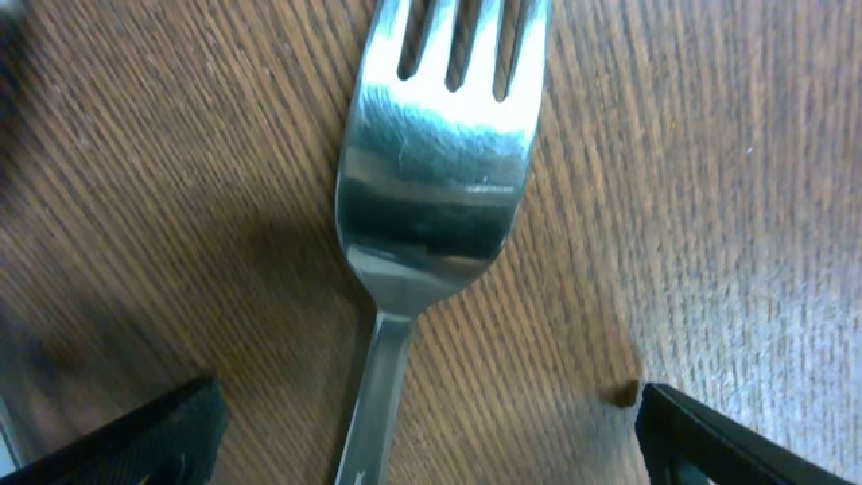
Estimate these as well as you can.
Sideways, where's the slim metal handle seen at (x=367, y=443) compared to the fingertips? Left: 13 millimetres.
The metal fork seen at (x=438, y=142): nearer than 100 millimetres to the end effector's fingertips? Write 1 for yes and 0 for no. 1
